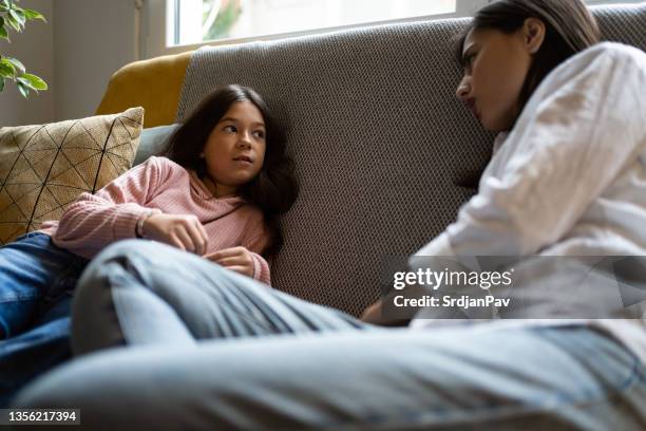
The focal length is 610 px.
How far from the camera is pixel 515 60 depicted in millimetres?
937

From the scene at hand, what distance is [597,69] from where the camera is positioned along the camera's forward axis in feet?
2.45

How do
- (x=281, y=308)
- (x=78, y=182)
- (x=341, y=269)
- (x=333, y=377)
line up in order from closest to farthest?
(x=333, y=377) → (x=281, y=308) → (x=341, y=269) → (x=78, y=182)

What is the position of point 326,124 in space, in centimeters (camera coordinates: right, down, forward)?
(1, -19, 131)

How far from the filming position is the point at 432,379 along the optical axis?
0.46 metres

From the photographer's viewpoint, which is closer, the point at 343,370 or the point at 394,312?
the point at 343,370

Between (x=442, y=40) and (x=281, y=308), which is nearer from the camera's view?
(x=281, y=308)

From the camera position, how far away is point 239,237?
4.22 ft

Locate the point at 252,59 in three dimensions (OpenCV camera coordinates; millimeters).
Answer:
(-173, -383, 1510)

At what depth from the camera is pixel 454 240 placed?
2.43 ft

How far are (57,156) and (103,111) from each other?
0.40 meters

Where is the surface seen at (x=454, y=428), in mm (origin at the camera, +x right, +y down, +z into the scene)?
(96, 155, 448)

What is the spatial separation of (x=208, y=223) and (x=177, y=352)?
856 millimetres

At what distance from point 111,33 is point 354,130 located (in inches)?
66.1

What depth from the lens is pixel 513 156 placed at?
0.75 m

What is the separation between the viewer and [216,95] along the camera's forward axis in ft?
4.55

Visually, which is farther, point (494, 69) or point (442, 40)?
point (442, 40)

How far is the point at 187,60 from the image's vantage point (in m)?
1.67

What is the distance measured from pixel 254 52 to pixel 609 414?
1224mm

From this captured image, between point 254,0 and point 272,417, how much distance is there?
2.05m

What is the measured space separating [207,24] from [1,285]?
1.54 meters

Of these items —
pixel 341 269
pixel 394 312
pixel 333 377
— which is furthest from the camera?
pixel 341 269

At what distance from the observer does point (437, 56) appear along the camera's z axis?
1218mm
